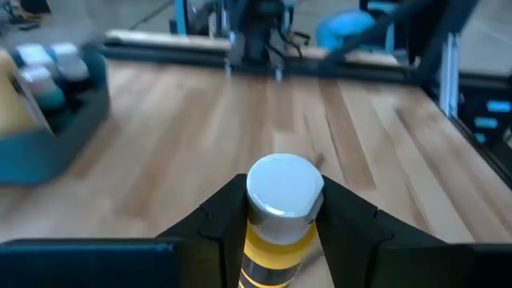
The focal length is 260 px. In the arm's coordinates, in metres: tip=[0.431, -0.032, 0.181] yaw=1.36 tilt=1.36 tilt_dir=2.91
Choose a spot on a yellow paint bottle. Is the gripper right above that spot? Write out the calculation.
Yellow paint bottle: pixel (275, 216)
Spot straight below the gripper: (281, 191)
Error right in the image ≈ -0.006 m
Error up in the image ≈ -0.026 m
Image right, in the arm's axes = (cos(yaw), sin(yaw)) = (cos(1.36), sin(1.36)) = (0.209, 0.978)
Image up, in the arm's axes = (-sin(yaw), cos(yaw)) = (-0.978, 0.209)
Move = error right * image right + error up * image up = -0.006 * (0.209, 0.978) + (-0.026) * (-0.978, 0.209) = (0.024, -0.011) m
New position = tip + move = (0.431, -0.032) + (0.024, -0.011) = (0.455, -0.043) m
Length of the move = sqrt(0.024^2 + (-0.011)^2) = 0.026 m
Lined up (within 0.02 m)? 0.026 >= 0.02, so no
